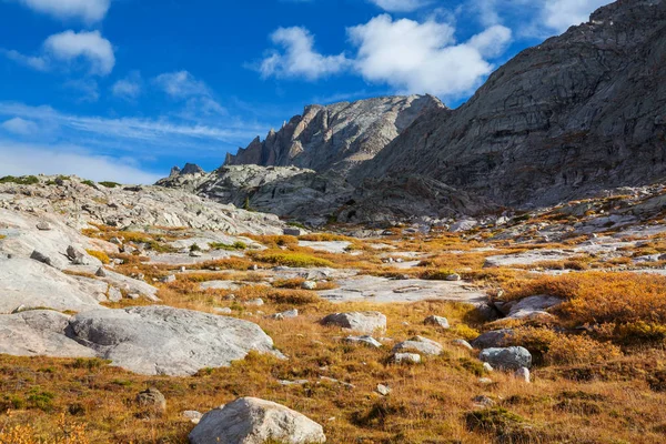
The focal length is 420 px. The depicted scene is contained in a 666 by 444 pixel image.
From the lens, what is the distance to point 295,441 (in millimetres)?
7121

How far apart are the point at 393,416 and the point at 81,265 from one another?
822 inches

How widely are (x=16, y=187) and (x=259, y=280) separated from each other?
1786 inches

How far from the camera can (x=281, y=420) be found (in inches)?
287

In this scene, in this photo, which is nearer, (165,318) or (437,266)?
(165,318)

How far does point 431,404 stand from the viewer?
928cm

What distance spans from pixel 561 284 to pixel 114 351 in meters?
18.2

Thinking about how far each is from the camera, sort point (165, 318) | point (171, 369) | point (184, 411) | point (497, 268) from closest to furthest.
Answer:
point (184, 411) < point (171, 369) < point (165, 318) < point (497, 268)

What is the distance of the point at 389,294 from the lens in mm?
24875

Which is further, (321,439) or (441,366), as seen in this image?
(441,366)

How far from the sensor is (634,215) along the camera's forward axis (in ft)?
184

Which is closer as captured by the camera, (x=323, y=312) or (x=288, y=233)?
(x=323, y=312)

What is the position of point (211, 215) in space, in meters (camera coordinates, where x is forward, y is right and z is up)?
(68.94, -19.80, 0.99)

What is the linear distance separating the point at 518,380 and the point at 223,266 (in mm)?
27231

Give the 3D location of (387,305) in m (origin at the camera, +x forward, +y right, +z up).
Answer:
(21.12, 2.74, -4.18)

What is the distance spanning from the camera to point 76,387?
963 centimetres

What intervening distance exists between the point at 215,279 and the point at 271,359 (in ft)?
55.4

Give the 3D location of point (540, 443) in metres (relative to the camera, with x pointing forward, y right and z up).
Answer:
(7.22, 3.53, -3.78)

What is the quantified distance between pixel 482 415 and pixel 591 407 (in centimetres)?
244

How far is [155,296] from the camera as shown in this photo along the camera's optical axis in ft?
68.4

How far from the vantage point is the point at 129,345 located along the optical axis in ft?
40.4

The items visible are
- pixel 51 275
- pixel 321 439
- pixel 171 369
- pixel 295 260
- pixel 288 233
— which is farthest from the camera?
pixel 288 233

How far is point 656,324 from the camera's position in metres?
13.2
